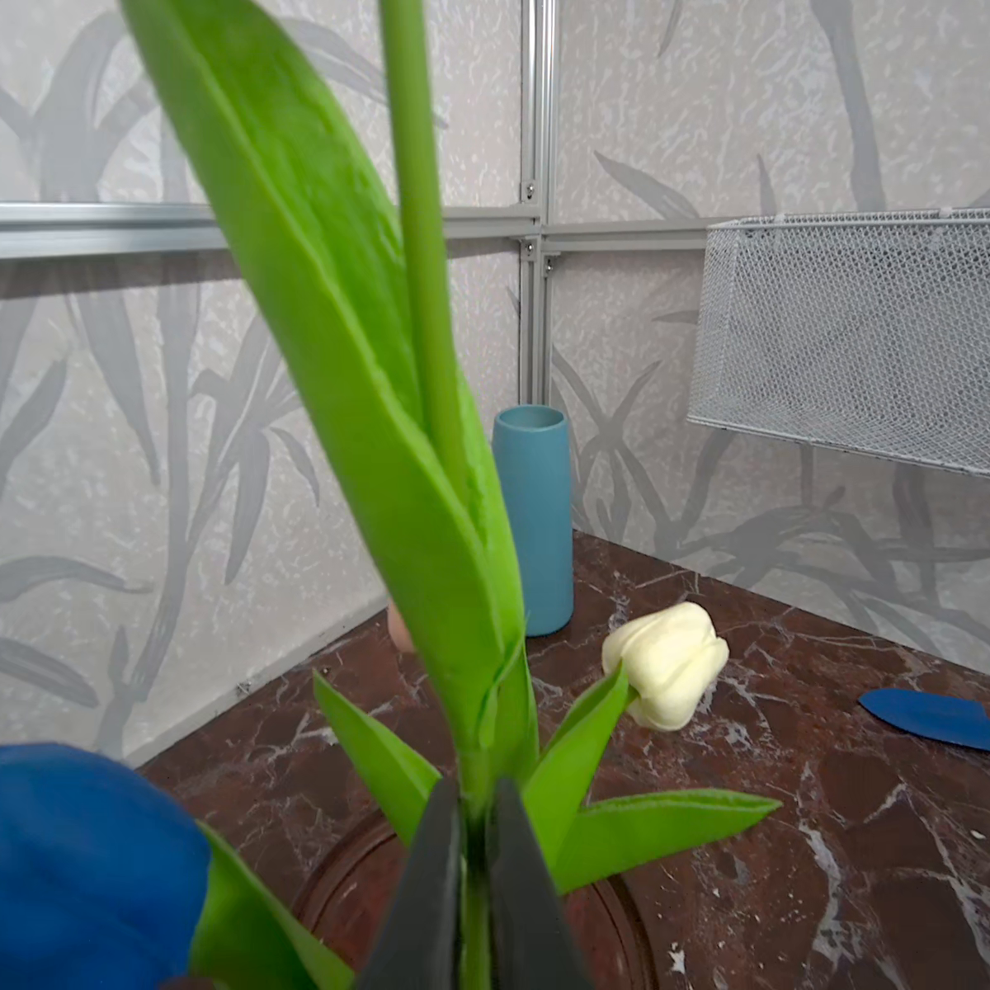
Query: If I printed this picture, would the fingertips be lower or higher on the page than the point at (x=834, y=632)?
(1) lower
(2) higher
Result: (1) lower
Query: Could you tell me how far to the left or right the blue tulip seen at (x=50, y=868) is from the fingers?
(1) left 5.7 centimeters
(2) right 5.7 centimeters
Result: (1) left 5.7 centimeters
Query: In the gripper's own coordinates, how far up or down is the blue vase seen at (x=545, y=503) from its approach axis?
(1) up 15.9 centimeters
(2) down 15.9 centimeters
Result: (2) down 15.9 centimeters
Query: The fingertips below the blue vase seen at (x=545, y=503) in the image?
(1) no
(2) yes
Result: (2) yes
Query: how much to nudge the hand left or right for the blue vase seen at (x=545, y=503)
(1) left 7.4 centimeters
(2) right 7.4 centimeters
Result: (2) right 7.4 centimeters
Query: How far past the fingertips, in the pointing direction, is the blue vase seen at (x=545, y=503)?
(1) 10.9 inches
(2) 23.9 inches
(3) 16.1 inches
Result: (3) 16.1 inches
